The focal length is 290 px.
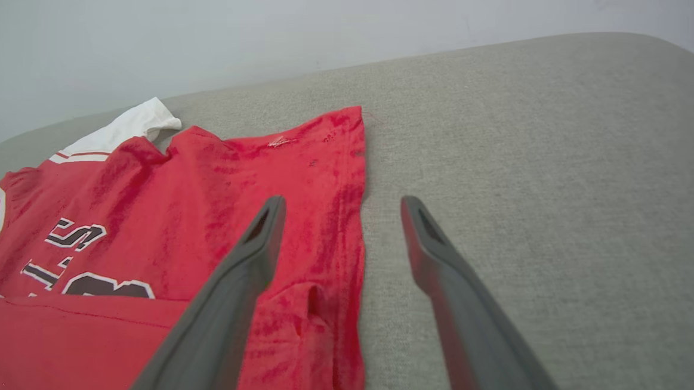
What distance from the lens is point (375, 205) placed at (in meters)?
0.203

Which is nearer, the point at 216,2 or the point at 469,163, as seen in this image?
the point at 469,163

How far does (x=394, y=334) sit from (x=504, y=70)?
28.9cm

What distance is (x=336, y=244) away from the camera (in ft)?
0.592

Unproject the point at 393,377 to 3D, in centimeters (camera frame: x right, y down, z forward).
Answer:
(2.2, 8.7, 14.0)

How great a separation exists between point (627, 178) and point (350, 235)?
183mm

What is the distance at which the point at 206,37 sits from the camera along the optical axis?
0.520 meters

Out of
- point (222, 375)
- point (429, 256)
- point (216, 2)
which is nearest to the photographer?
point (222, 375)

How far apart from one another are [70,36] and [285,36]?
436 millimetres

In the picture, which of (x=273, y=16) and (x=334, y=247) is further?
(x=273, y=16)

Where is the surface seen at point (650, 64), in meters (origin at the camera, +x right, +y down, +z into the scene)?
(0.299, -0.129, 0.276)

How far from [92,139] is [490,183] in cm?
42.3

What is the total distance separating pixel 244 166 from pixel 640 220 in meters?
0.274

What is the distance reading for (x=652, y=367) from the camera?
125 mm

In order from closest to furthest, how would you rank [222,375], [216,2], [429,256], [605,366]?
[222,375]
[429,256]
[605,366]
[216,2]

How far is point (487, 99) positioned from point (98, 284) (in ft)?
1.130

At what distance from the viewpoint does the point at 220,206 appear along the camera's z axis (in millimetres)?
218

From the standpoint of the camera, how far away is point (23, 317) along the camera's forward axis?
0.610 ft

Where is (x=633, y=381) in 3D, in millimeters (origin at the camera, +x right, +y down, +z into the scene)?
(125, 82, 124)

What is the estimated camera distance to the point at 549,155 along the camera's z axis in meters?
0.209

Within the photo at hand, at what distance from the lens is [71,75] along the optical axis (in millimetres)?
594

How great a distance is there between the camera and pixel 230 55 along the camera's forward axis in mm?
543

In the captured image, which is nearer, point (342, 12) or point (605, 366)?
point (605, 366)
